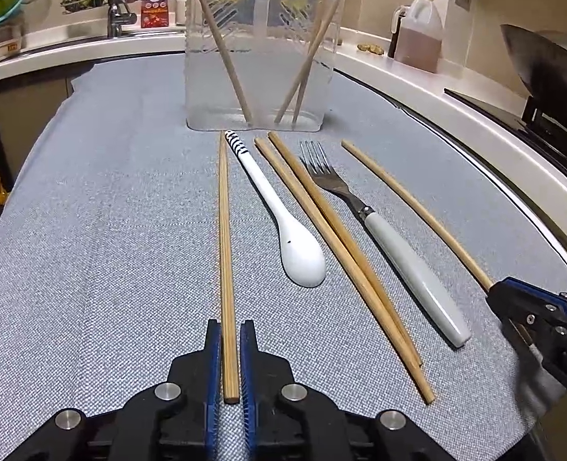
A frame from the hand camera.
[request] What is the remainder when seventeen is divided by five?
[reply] The remainder is two.
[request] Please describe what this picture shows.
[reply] The picture shows several eating utensils laid on a grey surface in a kitchen, with a clear container behind them and black gripper fingers in the foreground.
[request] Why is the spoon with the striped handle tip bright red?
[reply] The spoon with the striped handle tip is not red; it is white.
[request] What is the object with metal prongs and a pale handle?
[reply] It is a fork.
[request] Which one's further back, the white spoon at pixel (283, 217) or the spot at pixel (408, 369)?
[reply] the white spoon at pixel (283, 217)
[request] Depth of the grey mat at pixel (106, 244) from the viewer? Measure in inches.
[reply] 6.1in
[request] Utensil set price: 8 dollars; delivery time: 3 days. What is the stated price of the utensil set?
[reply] The stated price of the utensil set is 8 dollars.
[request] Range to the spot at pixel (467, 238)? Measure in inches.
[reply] 8.7in
